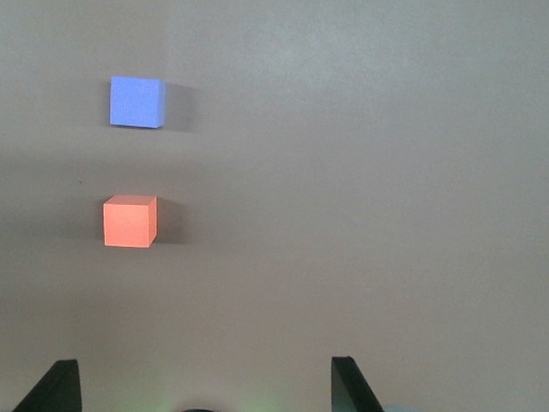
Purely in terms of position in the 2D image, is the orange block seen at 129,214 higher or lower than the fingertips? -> Higher
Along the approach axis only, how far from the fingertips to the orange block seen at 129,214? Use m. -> 0.418 m
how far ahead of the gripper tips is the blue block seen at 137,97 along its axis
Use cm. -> 39.4 cm
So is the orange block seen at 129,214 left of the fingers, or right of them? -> Left
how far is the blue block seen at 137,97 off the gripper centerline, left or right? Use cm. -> Left 10.7 cm
